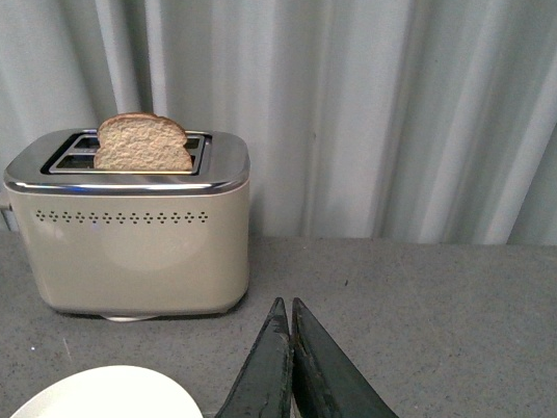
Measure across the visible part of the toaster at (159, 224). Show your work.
True size ~ 23.4 cm
Edge pixels: (17, 223), (247, 226)
Size in the image = sqrt((247 - 17)**2 + (226 - 223)**2) = 230 px
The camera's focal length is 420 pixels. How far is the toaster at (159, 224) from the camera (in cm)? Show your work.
Depth = focal length * true size / size in the image = 420 * 23.4 / 230 = 42.7 cm
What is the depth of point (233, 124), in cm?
60.0
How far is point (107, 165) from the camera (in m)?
0.434
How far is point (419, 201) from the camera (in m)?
0.635
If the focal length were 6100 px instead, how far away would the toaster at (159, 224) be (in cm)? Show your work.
Depth = focal length * true size / size in the image = 6100 * 23.4 / 230 = 620.6 cm
